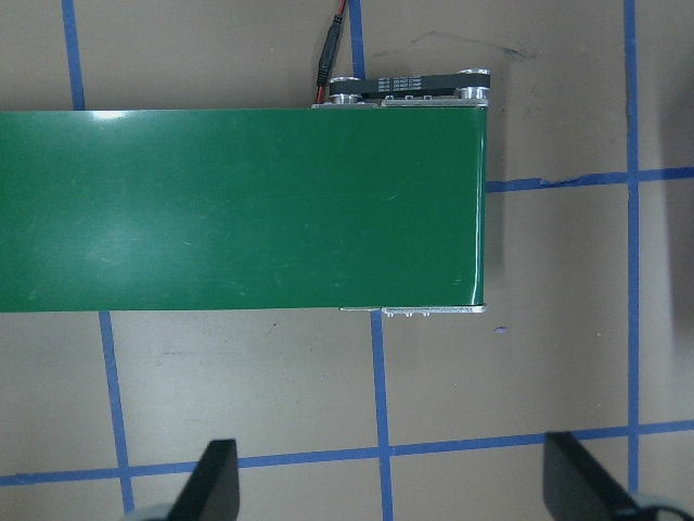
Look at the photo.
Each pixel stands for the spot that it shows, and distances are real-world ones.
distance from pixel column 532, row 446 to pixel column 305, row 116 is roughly 36.7 cm
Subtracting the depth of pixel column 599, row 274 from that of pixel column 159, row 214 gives -8.3 cm.
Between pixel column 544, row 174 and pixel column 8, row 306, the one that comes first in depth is pixel column 8, row 306.
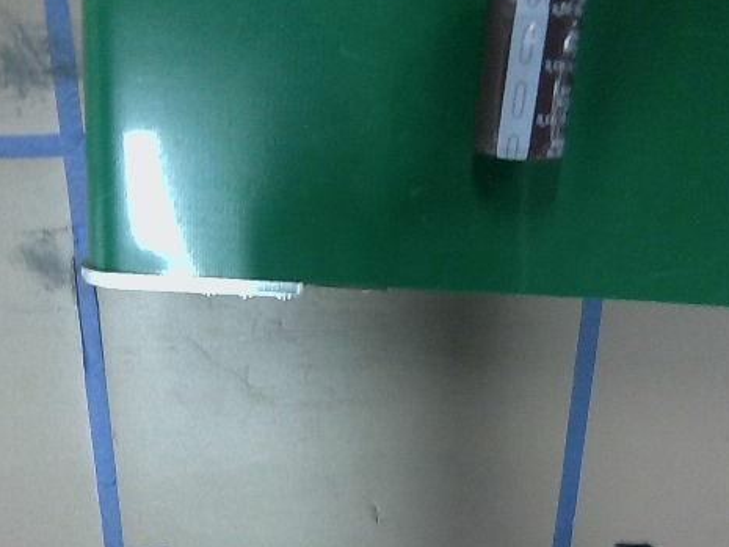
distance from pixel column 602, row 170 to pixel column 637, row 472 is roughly 19.4 cm
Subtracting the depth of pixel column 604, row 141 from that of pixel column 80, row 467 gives 9.3 cm.
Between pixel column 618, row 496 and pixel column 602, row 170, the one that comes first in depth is pixel column 602, row 170.
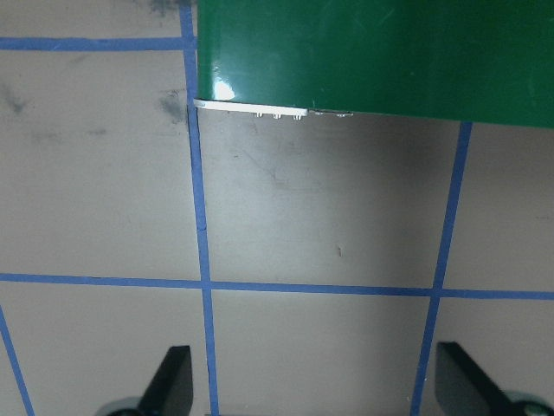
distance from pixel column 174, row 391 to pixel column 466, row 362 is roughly 9.2 cm
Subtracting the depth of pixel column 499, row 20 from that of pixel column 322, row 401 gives 22.0 cm.
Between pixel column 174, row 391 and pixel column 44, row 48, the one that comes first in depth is pixel column 174, row 391.
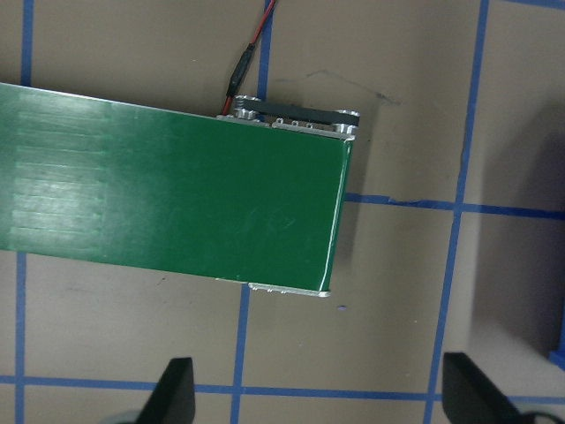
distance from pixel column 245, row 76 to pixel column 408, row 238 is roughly 25.7 cm
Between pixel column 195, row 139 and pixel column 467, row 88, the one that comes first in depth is pixel column 195, row 139.
